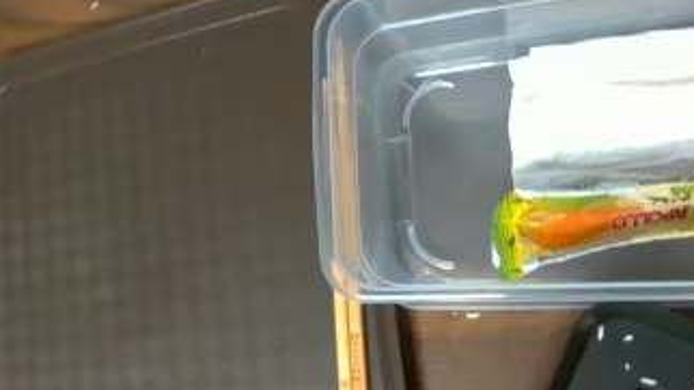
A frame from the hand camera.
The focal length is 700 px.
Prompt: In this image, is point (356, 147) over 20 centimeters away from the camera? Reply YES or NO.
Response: YES

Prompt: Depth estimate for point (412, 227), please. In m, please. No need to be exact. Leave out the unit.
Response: 0.38

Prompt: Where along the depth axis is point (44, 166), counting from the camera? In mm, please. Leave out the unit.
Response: 455

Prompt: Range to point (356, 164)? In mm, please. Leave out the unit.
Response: 313

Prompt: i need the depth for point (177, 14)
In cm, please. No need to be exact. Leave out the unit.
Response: 44

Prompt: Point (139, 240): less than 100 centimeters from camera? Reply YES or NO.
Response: YES

